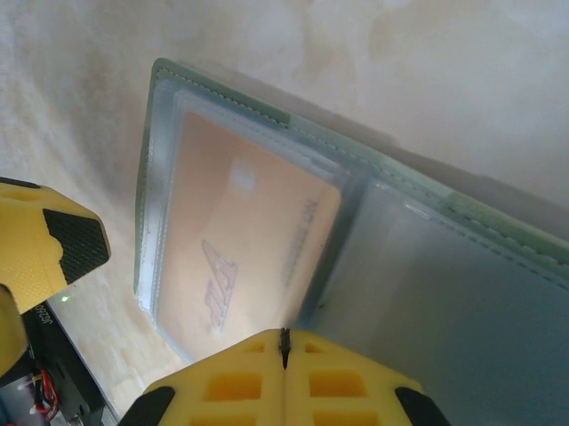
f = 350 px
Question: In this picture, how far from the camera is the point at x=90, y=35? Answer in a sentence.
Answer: It's 145 millimeters away.

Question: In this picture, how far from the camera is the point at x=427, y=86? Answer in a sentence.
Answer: It's 70 millimeters away.

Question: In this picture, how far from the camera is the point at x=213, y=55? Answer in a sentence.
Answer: It's 104 millimeters away.

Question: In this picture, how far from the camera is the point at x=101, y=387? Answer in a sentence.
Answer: It's 235 millimeters away.

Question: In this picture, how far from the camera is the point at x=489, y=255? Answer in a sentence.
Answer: It's 66 millimeters away.

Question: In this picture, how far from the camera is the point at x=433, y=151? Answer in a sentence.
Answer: It's 72 millimeters away.

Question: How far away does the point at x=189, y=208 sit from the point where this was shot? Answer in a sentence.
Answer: The point at x=189, y=208 sits about 109 millimeters away.

